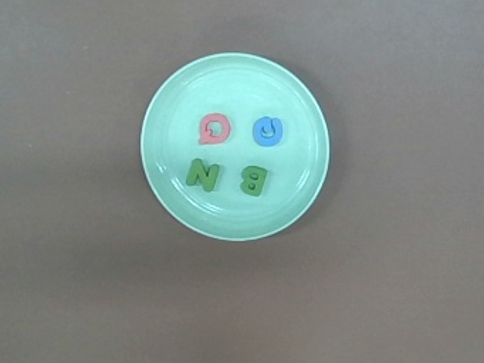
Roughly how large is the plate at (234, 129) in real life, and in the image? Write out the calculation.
Real size ≈ 19.8 cm
Edge pixels: (234, 53), (234, 240)
Size in pixels = 240 - 53 = 187 px
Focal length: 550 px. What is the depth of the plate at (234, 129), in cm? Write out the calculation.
Depth = focal length · real size / size in pixels = 550 · 19.8 / 187 = 58.2 cm
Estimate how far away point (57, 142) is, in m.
0.60
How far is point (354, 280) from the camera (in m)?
0.63
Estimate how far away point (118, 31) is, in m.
0.58
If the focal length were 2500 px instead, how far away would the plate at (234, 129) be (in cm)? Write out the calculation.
Depth = focal length · real size / size in pixels = 2500 · 19.8 / 187 = 264.7 cm
